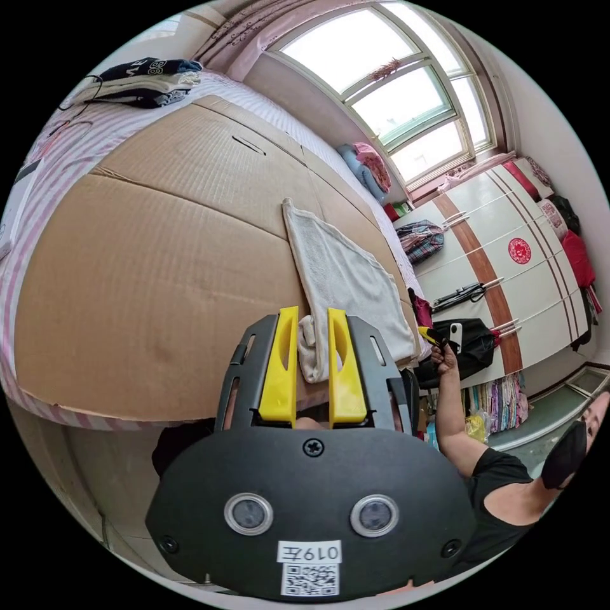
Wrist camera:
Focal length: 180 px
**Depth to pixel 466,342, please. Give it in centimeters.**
202.3 cm.

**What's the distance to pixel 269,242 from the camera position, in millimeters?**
The depth is 384 mm.

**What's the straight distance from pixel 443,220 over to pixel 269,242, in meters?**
Around 3.758 m, point to point.

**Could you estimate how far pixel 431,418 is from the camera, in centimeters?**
Approximately 236.6 cm.

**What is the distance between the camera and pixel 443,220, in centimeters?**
I'd say 256.5 cm.

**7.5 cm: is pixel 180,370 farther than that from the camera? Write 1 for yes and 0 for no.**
1

